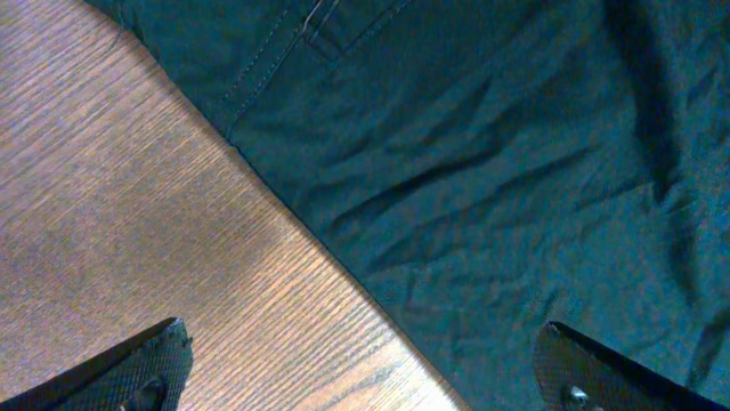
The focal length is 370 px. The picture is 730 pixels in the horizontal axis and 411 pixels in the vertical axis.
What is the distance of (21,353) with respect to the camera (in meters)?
0.162

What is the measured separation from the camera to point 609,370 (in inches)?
2.68

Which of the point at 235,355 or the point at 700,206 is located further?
the point at 700,206

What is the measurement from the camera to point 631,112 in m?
0.223

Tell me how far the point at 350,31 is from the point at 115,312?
180mm

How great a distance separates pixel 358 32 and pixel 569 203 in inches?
6.00

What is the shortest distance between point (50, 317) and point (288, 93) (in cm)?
15.0

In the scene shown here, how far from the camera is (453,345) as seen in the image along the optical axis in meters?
0.192

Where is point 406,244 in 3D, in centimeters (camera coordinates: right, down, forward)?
(2.3, 2.1, 19.3)

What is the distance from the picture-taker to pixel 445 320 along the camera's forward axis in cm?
19.3

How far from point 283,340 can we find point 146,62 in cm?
15.1

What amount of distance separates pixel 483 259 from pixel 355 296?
7.2cm

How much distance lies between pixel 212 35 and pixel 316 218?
10.5 cm

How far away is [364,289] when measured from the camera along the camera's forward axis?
187 mm

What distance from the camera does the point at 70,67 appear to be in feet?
0.567

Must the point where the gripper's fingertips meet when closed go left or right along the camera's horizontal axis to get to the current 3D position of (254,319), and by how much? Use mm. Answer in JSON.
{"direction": "left", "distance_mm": 51}

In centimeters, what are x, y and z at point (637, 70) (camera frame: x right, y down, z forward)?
(16.9, -8.2, 22.5)

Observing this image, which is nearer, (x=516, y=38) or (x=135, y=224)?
(x=135, y=224)

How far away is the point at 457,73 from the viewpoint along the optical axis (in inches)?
8.12

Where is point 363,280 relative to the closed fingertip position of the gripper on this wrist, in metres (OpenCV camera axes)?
(0.001, 0.004, 0.093)

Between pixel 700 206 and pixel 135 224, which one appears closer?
pixel 135 224

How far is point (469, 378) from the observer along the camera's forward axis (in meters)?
0.192

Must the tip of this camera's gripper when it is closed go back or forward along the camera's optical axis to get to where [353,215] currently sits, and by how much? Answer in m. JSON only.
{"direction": "forward", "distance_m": 0.095}

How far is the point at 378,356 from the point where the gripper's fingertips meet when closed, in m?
0.100

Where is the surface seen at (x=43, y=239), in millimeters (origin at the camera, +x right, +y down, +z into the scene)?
(-144, 16, 166)
